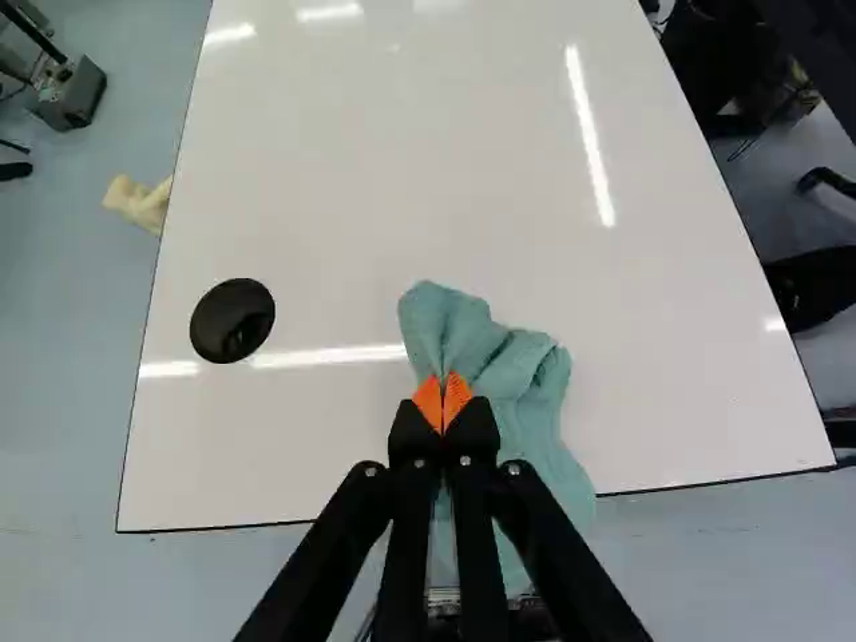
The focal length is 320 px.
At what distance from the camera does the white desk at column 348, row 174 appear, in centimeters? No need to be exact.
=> 34cm
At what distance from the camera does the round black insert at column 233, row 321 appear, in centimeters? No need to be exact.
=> 29cm
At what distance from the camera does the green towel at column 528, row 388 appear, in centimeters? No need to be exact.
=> 23cm
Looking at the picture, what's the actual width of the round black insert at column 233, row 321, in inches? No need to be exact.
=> 3in
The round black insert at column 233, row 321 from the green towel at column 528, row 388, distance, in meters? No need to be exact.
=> 0.27m
